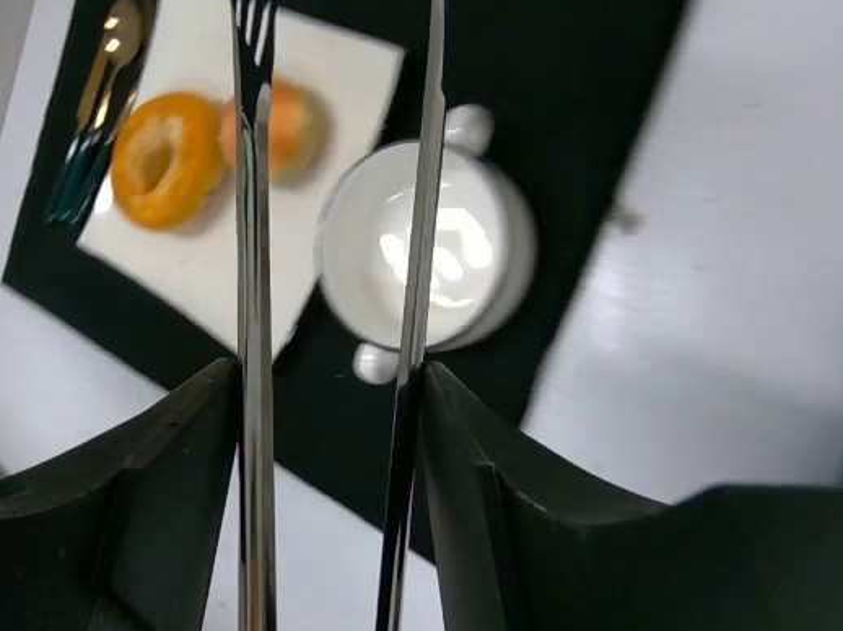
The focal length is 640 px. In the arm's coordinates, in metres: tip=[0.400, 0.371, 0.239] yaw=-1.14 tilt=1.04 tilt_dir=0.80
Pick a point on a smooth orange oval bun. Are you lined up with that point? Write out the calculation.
Smooth orange oval bun: pixel (166, 168)
Going straight down, the gripper lands at: (562, 355)
Offset right in the picture ≈ -0.238 m
Offset up in the picture ≈ 0.118 m
Picture right, in the arm's axes = (cos(yaw), sin(yaw)) = (cos(-1.14), sin(-1.14)) = (0.418, -0.909)
Picture up, in the arm's axes = (-sin(yaw), cos(yaw)) = (0.909, 0.418)
Move = offset right × picture right + offset up × picture up = -0.238 × (0.418, -0.909) + 0.118 × (0.909, 0.418) = (0.008, 0.266) m
Target = tip + move = (0.400, 0.371) + (0.008, 0.266) = (0.408, 0.637) m
Distance to move = √(0.008² + 0.266²) = 0.266 m
Lined up (within 0.02 m)? 0.266 ≥ 0.02, so no
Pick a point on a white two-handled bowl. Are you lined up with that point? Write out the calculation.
White two-handled bowl: pixel (485, 251)
Going straight down, the gripper lands at: (562, 355)
Offset right in the picture ≈ -0.027 m
Offset up in the picture ≈ 0.052 m
Picture right, in the arm's axes = (cos(yaw), sin(yaw)) = (cos(-1.14), sin(-1.14)) = (0.418, -0.909)
Picture up, in the arm's axes = (-sin(yaw), cos(yaw)) = (0.909, 0.418)
Move = offset right × picture right + offset up × picture up = -0.027 × (0.418, -0.909) + 0.052 × (0.909, 0.418) = (0.036, 0.046) m
Target = tip + move = (0.400, 0.371) + (0.036, 0.046) = (0.436, 0.417) m
Distance to move = √(0.036² + 0.046²) = 0.058 m
Lined up (within 0.02 m)? 0.058 ≥ 0.02, so no
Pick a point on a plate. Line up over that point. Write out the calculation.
Plate: pixel (187, 265)
Going straight down, the gripper lands at: (562, 355)
Offset right in the picture ≈ -0.249 m
Offset up in the picture ≈ 0.058 m
Picture right, in the arm's axes = (cos(yaw), sin(yaw)) = (cos(-1.14), sin(-1.14)) = (0.418, -0.909)
Picture up, in the arm's axes = (-sin(yaw), cos(yaw)) = (0.909, 0.418)
Move = offset right × picture right + offset up × picture up = -0.249 × (0.418, -0.909) + 0.058 × (0.909, 0.418) = (-0.051, 0.251) m
Target = tip + move = (0.400, 0.371) + (-0.051, 0.251) = (0.349, 0.622) m
Distance to move = √((-0.051)² + 0.251²) = 0.256 m
Lined up to begin with (within 0.02 m)? 0.256 ≥ 0.02, so no
